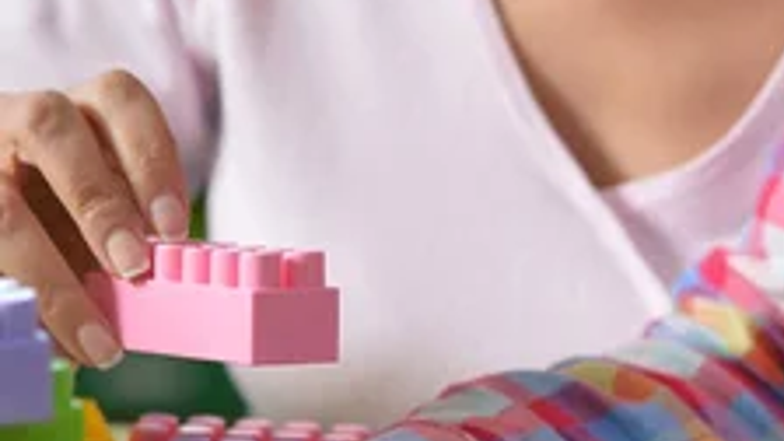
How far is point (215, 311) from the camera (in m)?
1.295
